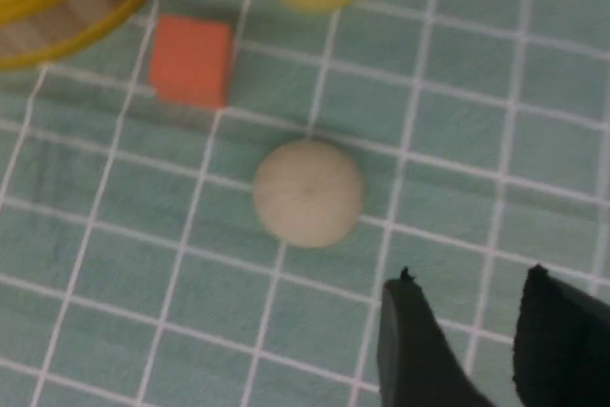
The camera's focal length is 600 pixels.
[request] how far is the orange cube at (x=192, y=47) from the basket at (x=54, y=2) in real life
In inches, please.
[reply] 2.6 in
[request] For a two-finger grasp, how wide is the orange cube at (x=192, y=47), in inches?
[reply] 1.5 in
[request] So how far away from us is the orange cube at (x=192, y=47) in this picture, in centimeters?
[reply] 29.0 cm
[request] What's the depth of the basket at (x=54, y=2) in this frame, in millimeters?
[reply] 275 mm
